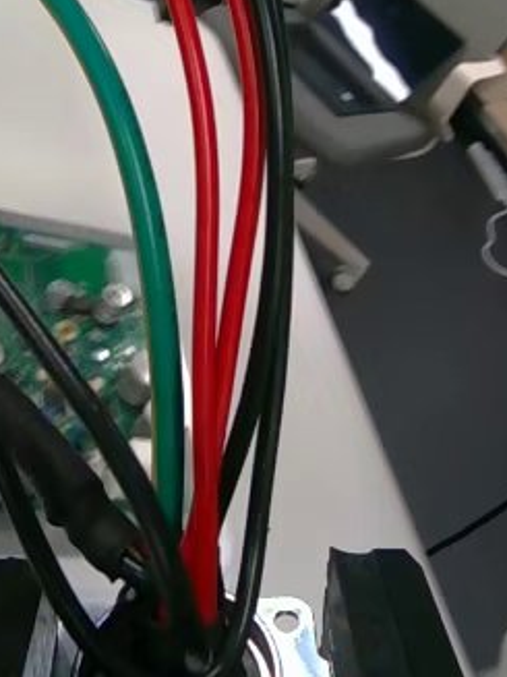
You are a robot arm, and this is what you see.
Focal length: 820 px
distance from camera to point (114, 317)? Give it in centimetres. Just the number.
35.4
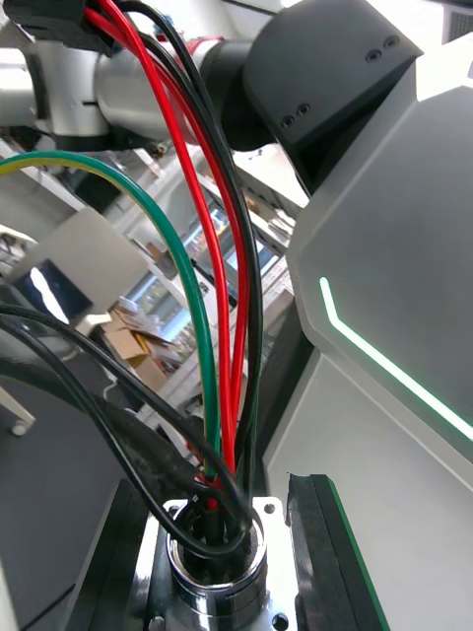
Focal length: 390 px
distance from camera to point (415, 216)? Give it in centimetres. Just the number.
16.1
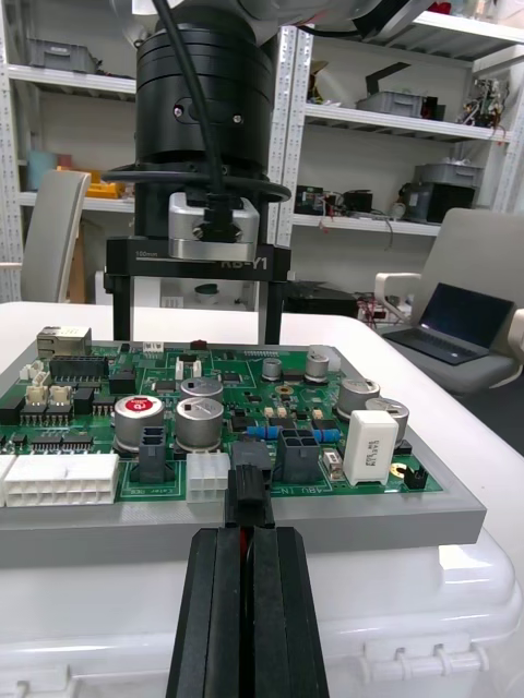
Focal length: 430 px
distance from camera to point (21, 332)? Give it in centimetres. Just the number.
67.8
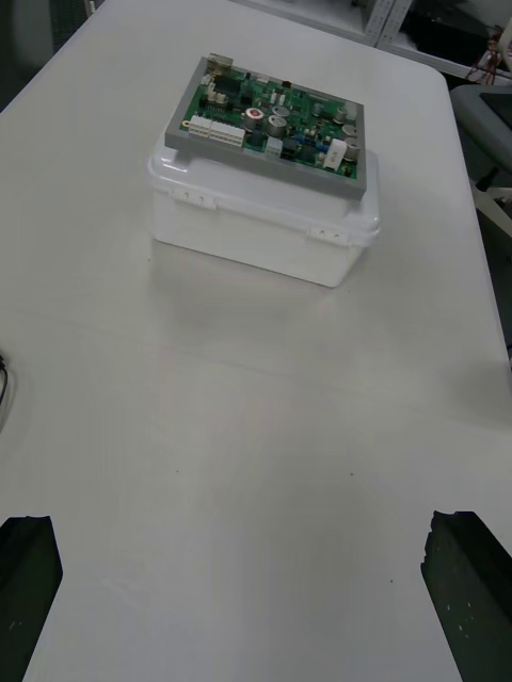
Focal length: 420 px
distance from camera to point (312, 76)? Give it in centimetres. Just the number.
81.8
